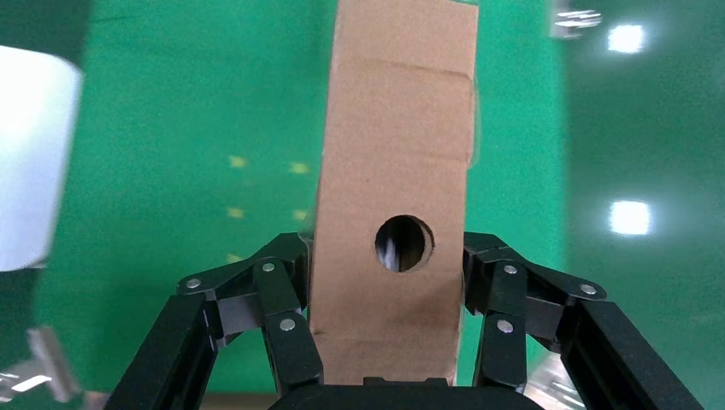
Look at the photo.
Q1. Straight-line distance, the spot at (549, 166) to the spot at (65, 71), in metres?
A1. 0.640 metres

Q2. Distance of the spot at (163, 183) from the lens, in metres?
A2. 0.445 metres

Q3. I want to know how far the spot at (226, 127) is from the spot at (67, 91). (Unit: metres)
A3. 0.201 metres

Q4. How much distance lies between the spot at (165, 79) and the spot at (142, 133), point to point, in metres?
A4. 0.075 metres

